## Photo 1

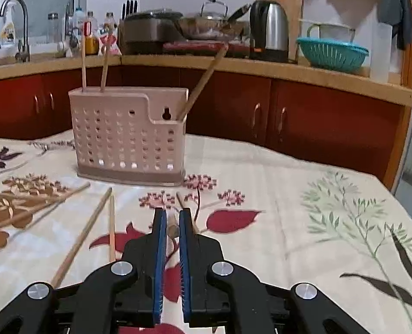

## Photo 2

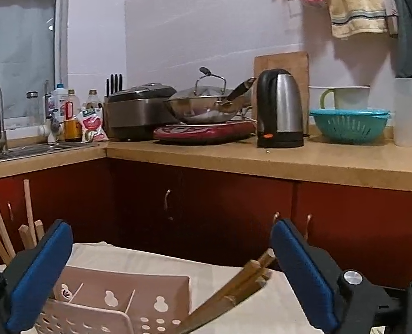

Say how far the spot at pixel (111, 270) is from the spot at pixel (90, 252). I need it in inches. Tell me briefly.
4.1 in
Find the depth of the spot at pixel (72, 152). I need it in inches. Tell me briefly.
35.3 in or so.
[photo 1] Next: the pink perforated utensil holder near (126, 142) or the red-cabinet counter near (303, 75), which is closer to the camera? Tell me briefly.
Should be the pink perforated utensil holder.
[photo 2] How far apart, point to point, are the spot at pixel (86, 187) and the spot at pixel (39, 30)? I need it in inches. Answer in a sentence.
I get 46.6 in.
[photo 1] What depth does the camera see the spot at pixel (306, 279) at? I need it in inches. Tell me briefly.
10.0 in or so.
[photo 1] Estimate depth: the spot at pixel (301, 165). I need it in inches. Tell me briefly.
Depth: 21.7 in.
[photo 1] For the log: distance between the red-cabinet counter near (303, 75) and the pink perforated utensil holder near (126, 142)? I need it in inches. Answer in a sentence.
My estimate is 19.7 in.
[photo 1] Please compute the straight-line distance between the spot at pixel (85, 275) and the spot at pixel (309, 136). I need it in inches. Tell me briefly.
Somewhere around 25.6 in.
